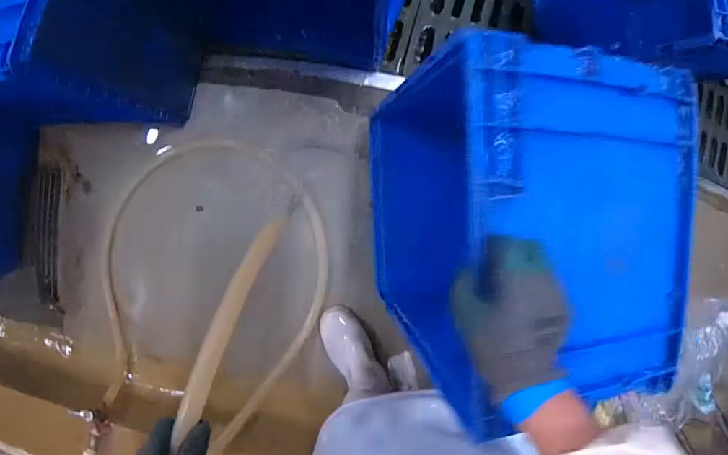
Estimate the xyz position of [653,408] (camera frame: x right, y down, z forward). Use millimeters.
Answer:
(739, 448, 888)

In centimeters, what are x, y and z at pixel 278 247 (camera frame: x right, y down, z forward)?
(-19.1, 4.0, 97.7)

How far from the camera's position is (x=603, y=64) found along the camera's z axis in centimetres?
35.7

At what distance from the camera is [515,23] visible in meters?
0.932

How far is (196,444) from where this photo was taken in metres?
0.347

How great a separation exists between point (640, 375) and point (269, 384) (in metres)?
0.751

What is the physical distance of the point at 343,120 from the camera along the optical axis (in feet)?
3.068

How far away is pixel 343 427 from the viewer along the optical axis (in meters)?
0.647

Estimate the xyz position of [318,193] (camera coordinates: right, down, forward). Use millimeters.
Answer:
(-100, -75, 954)

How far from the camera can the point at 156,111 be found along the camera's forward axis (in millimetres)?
926

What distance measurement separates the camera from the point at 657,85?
1.212 ft

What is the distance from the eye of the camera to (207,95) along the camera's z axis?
3.024ft

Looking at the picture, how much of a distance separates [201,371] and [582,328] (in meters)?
0.363

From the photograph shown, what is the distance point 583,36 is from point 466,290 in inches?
37.77

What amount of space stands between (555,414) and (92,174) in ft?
3.597

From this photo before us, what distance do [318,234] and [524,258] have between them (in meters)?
0.680

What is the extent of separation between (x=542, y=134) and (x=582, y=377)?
9.70 inches

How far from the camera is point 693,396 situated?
0.842m
